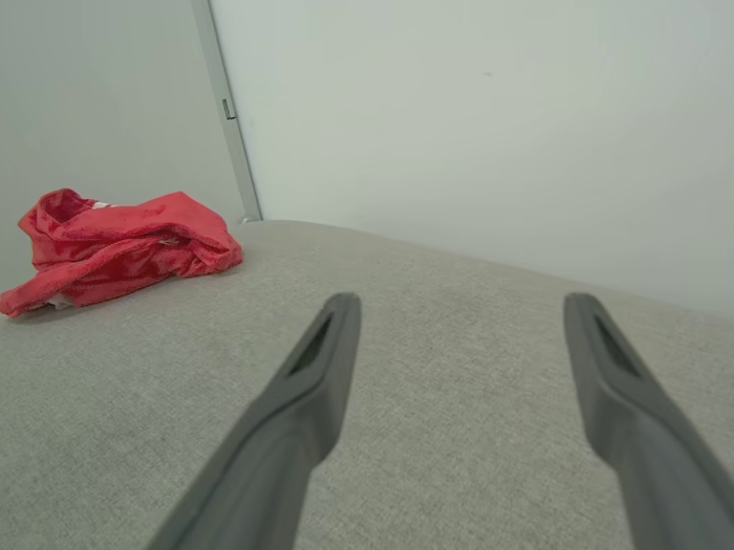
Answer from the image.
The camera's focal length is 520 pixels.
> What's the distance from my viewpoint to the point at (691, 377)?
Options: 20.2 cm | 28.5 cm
28.5 cm
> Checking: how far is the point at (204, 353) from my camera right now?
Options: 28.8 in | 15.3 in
15.3 in
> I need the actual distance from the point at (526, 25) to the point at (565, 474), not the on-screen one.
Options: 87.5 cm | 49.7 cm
49.7 cm
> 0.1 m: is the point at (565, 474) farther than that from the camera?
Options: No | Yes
Yes
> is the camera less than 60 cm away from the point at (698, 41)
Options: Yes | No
Yes
